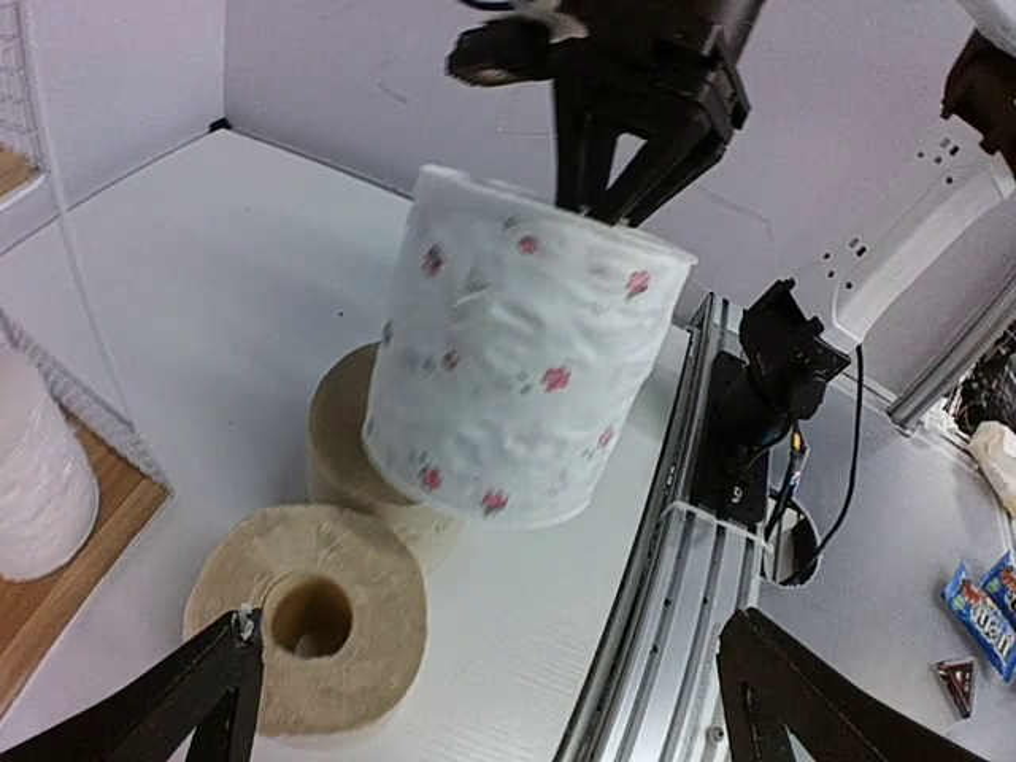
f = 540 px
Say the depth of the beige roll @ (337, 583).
Its depth is about 0.222 m.
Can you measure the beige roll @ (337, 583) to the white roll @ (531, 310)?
I get 0.149 m.
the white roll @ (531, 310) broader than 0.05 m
Yes
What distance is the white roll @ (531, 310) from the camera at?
Looks like 0.170 m.
